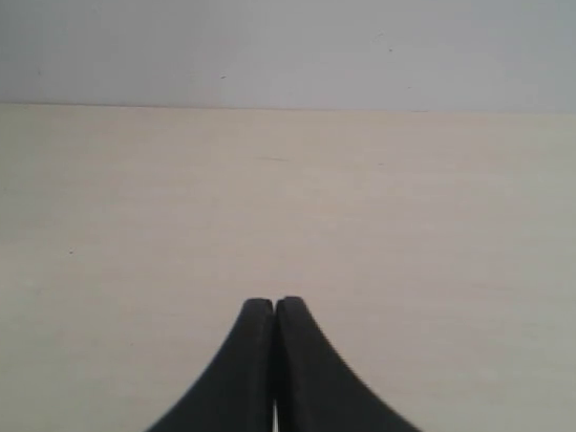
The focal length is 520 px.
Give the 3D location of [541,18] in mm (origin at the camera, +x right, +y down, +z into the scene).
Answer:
(293, -229, 607)

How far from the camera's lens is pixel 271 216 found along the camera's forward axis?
1.582 ft

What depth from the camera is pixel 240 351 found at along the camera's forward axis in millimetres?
92

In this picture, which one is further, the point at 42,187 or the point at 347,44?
the point at 347,44

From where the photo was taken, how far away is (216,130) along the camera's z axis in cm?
63.1

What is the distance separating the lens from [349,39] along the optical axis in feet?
2.058

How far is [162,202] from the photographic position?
49.7cm

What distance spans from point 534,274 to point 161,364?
0.295 m

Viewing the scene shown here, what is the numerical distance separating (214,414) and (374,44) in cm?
61.7

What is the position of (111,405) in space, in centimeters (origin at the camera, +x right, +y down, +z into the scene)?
(-10.7, 11.5, 31.7)

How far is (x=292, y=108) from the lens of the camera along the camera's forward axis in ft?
2.244

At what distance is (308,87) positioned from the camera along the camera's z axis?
0.666m

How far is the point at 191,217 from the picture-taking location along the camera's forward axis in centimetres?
47.8

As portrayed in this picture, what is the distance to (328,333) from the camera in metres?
0.368

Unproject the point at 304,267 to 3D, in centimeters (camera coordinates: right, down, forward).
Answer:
(1.4, 4.2, 42.4)

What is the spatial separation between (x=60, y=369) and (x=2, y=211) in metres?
0.213

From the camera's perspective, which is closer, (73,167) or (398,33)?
(73,167)

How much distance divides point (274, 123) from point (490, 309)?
1.180 ft

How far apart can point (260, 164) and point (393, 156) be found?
0.491 feet

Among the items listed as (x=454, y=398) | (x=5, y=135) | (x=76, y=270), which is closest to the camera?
(x=454, y=398)

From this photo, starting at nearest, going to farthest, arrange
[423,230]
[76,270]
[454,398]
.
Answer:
1. [454,398]
2. [76,270]
3. [423,230]

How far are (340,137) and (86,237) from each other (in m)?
0.313
